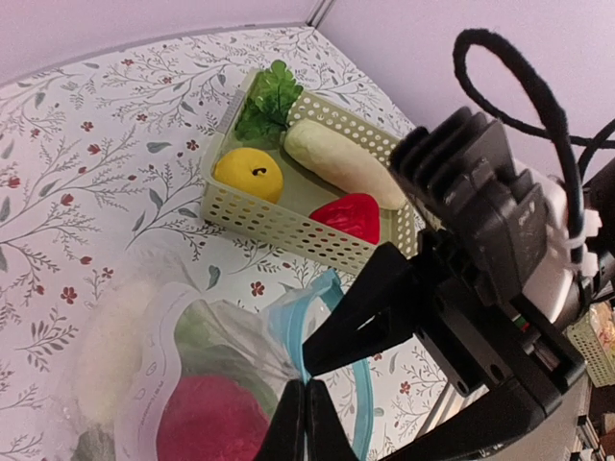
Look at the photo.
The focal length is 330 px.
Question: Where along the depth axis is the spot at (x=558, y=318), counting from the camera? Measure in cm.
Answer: 11.4 cm

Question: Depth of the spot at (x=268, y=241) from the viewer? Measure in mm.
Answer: 372 mm

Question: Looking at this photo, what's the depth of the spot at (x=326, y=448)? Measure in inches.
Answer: 2.3 in

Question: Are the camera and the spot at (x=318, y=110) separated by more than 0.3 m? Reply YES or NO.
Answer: YES

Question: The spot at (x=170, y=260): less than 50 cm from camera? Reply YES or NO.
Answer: YES

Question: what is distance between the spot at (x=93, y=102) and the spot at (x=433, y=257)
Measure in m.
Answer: 0.438 m

